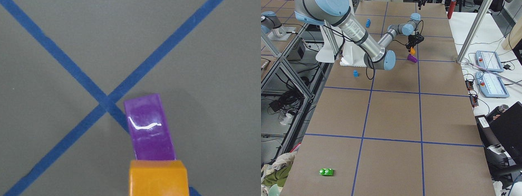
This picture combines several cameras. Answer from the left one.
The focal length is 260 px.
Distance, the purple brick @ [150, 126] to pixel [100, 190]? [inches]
3.2 in
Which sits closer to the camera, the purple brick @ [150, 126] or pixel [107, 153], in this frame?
the purple brick @ [150, 126]
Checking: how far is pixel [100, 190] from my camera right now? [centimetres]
23.4 cm
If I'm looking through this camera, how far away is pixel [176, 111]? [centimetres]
23.3 cm
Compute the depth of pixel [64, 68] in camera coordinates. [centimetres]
23.4 cm
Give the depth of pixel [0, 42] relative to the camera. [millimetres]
235 mm
